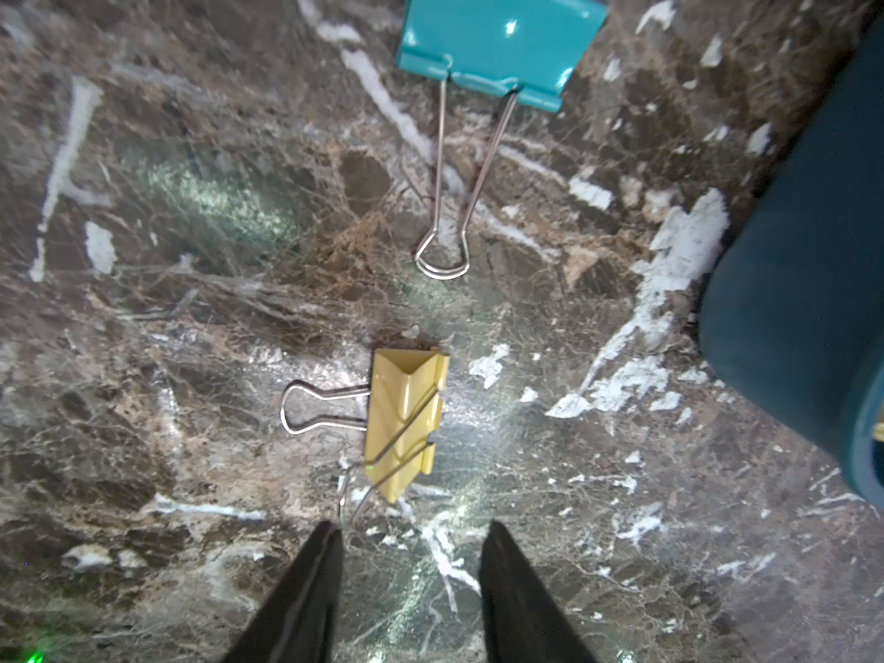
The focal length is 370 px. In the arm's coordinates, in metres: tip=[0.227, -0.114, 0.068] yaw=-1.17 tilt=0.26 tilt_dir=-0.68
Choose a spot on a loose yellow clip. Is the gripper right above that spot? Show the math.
Loose yellow clip: at (403, 419)
Spot straight below the gripper: (385, 446)
Error right in the image ≈ 0.006 m
Error up in the image ≈ 0.011 m
Image right, in the arm's axes = (cos(yaw), sin(yaw)) = (cos(-1.17), sin(-1.17)) = (0.390, -0.921)
Image up, in the arm's axes = (-sin(yaw), cos(yaw)) = (0.921, 0.390)
Move = error right × image right + error up × image up = 0.006 × (0.390, -0.921) + 0.011 × (0.921, 0.390) = (0.012, -0.001) m
New position = tip + move = (0.227, -0.114) + (0.012, -0.001) = (0.239, -0.115) m
Length of the move = √(0.012² + (-0.001)²) = 0.012 m
Lined up (within 0.02 m)? 0.012 < 0.02, so yes
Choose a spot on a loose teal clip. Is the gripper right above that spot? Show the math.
Loose teal clip: at (500, 51)
Spot straight below the gripper: (385, 446)
Error right in the image ≈ 0.036 m
Error up in the image ≈ 0.112 m
Image right, in the arm's axes = (cos(yaw), sin(yaw)) = (cos(-1.17), sin(-1.17)) = (0.390, -0.921)
Image up, in the arm's axes = (-sin(yaw), cos(yaw)) = (0.921, 0.390)
Move = error right × image right + error up × image up = 0.036 × (0.390, -0.921) + 0.112 × (0.921, 0.390) = (0.117, 0.011) m
New position = tip + move = (0.227, -0.114) + (0.117, 0.011) = (0.344, -0.103) m
Length of the move = √(0.117² + 0.011²) = 0.118 m
Lined up (within 0.02 m)? 0.118 ≥ 0.02, so no
